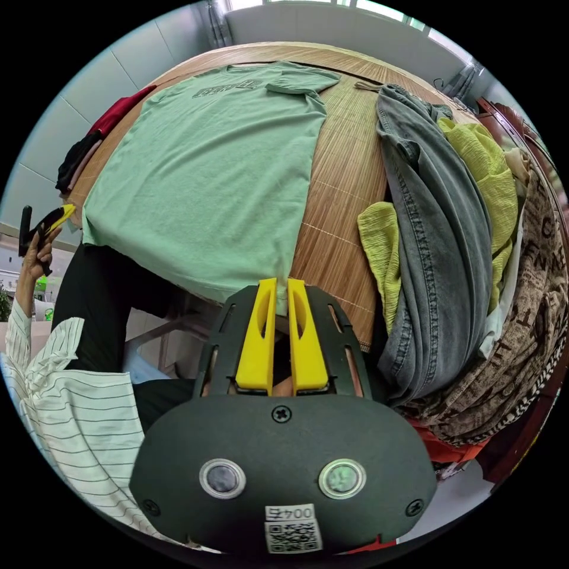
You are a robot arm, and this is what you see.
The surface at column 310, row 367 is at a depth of 2.6 in.
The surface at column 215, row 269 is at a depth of 7.0 in.
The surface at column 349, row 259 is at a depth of 7.4 in.
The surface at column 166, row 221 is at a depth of 7.2 in.
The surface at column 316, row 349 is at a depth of 2.8 in.
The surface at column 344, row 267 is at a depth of 7.4 in.
